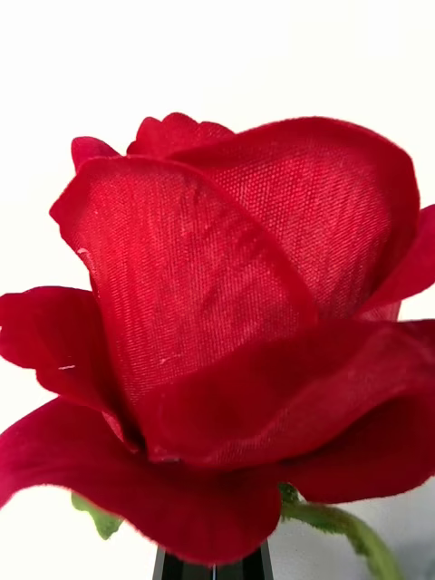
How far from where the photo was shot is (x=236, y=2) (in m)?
0.172
